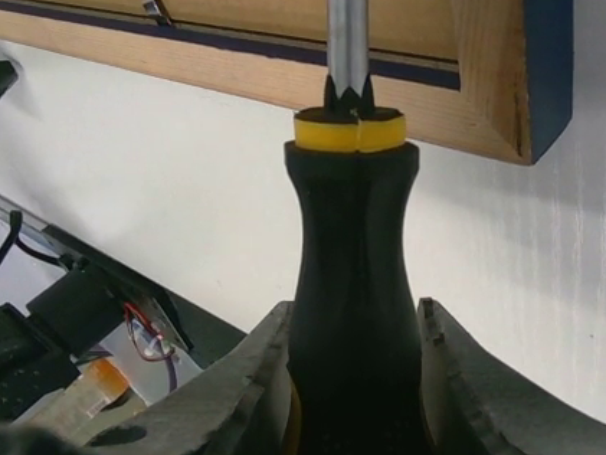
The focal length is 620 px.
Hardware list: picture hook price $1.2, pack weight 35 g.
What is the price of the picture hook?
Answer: The picture hook costs $1.2.
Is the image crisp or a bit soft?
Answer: A bit soft
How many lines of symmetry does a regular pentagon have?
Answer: A regular pentagon has five lines of symmetry.
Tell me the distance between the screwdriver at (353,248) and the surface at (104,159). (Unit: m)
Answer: ~0.283 m
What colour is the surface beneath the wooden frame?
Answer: White
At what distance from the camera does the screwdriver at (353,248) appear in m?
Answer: ~0.105 m
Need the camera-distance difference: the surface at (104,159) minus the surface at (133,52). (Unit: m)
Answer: ~0.147 m
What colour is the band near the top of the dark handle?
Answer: Yellow
